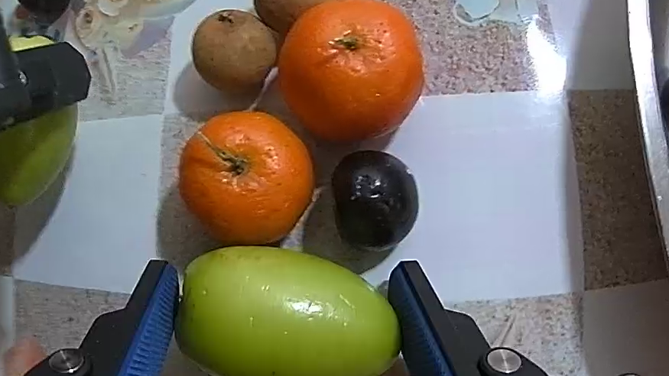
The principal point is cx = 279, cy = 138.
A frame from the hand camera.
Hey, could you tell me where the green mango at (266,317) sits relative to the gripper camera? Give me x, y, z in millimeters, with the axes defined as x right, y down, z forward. [-3, 35, 94]
